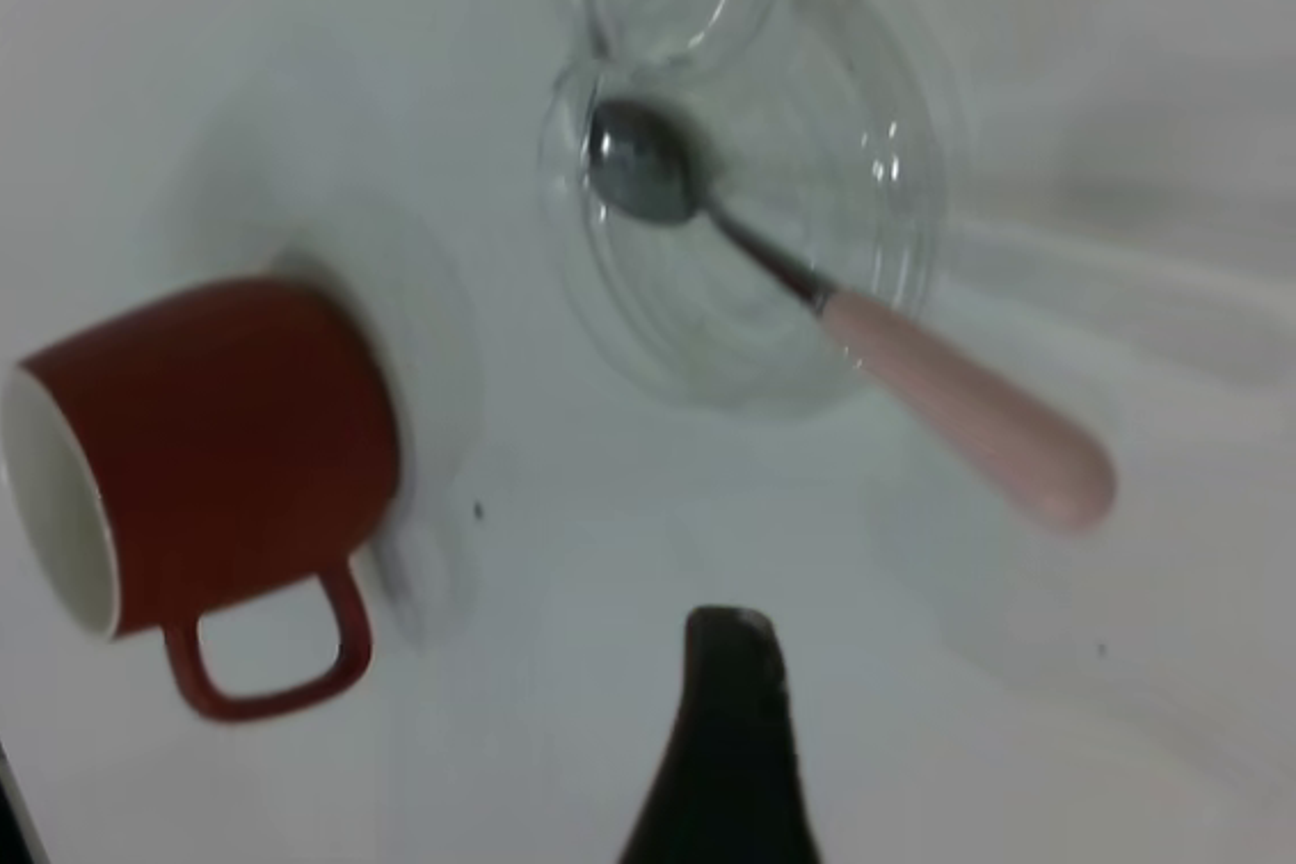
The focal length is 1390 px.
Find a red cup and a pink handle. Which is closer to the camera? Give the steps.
Red cup: at (202, 446), depth ≈ 35.8 cm
Pink handle: at (1050, 465), depth ≈ 17.9 cm
Compare the depths: 17.9 < 35.8
Closer to the camera: pink handle
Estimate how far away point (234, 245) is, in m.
0.45
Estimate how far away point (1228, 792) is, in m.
0.23
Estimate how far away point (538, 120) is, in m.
0.31
